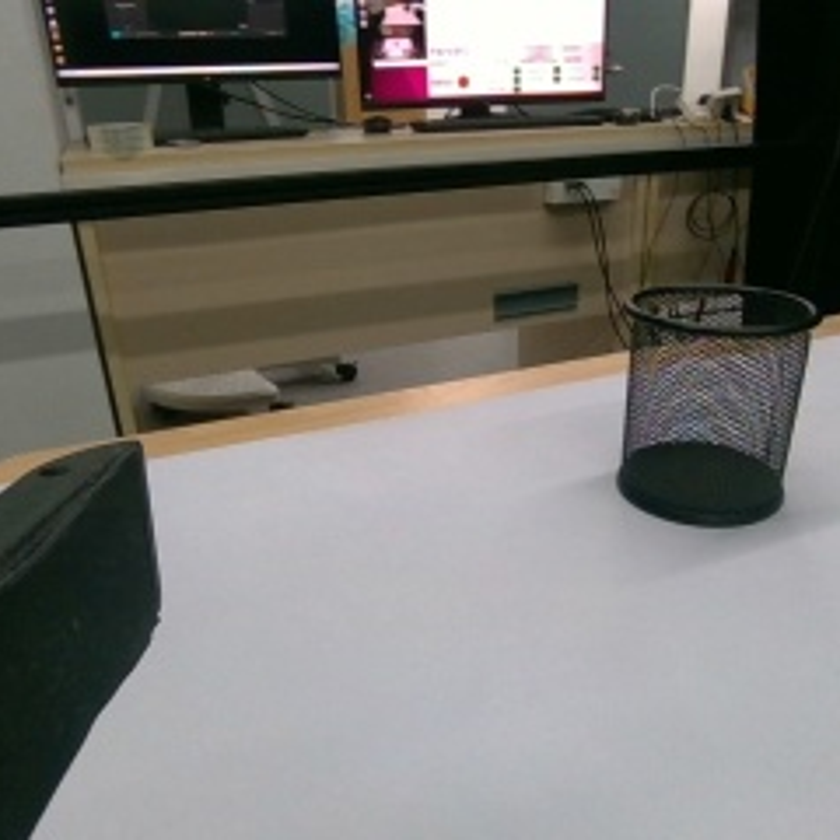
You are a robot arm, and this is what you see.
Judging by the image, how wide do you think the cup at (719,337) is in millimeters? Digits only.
76
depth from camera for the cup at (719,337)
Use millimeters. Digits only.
323
